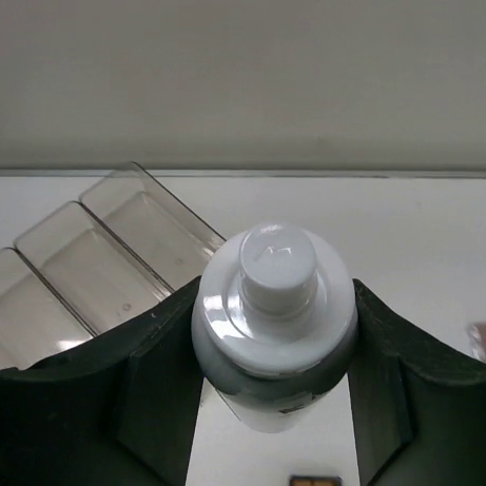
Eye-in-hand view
Q1. Is the white-capped bottle more than 9 centimeters wide, edge to edge?
a: Yes
b: No
A1. b: No

Q2. How far away from the viewer does the white-capped bottle sit?
a: 5.5 centimeters
b: 10.4 centimeters
A2. b: 10.4 centimeters

